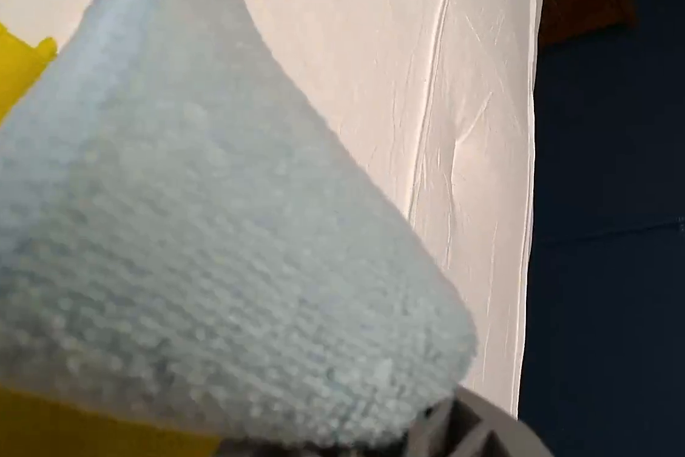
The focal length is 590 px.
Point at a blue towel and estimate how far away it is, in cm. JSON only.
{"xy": [184, 221], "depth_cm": 7.7}
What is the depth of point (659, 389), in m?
1.110
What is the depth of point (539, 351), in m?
1.311
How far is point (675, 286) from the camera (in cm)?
120.8
